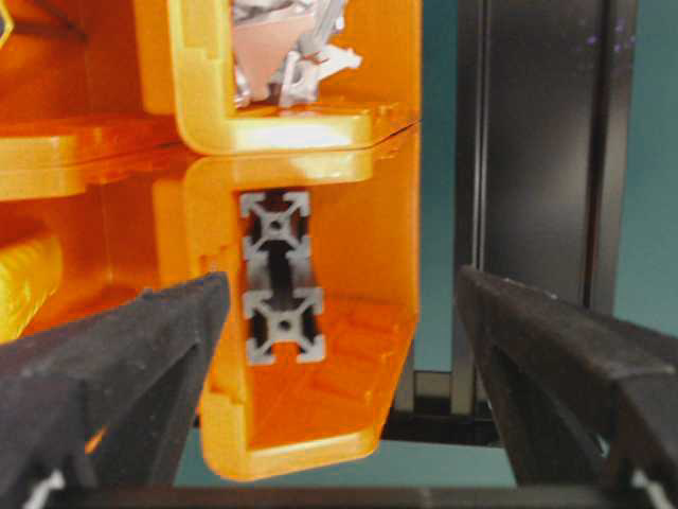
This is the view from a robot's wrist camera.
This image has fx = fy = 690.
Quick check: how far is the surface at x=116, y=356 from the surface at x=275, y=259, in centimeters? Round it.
Approx. 12 cm.

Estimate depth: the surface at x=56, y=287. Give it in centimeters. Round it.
Approx. 30 cm.

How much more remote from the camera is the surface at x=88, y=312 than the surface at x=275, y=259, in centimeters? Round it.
Approx. 14 cm.

